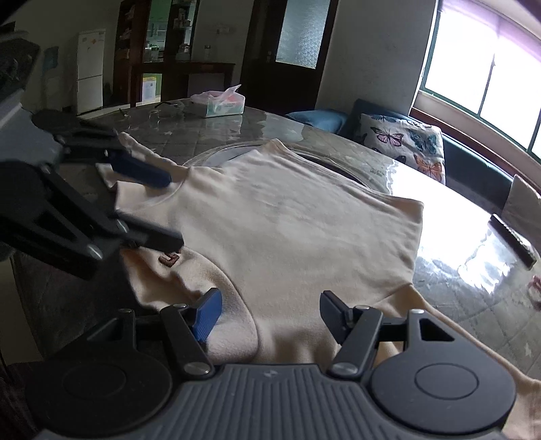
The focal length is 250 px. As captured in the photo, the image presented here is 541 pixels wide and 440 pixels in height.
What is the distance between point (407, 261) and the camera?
23.0 cm

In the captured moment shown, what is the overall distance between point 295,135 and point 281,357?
1.591 feet

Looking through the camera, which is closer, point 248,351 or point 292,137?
point 248,351

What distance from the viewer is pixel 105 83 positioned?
3.15 metres

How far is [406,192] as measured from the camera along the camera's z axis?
0.40 meters

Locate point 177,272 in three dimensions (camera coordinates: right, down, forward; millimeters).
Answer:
(-64, 26, 160)

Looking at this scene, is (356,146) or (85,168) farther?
(356,146)

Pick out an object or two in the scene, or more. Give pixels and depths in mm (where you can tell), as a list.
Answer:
- sleeve (523, 401)
- glass turntable (216, 156)
- tissue box (220, 103): 533 mm

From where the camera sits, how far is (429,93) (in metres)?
1.78

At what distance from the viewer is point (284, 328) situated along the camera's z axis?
15.5 centimetres

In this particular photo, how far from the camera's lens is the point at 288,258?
21.0cm

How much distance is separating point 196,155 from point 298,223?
20.4cm

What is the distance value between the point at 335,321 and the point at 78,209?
0.15m

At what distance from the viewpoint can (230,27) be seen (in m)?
1.91

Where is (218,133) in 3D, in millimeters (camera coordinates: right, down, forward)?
(-103, -197, 456)

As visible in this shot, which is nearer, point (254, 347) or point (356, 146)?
point (254, 347)

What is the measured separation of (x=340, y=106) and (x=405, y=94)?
0.56 meters

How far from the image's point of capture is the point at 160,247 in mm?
161
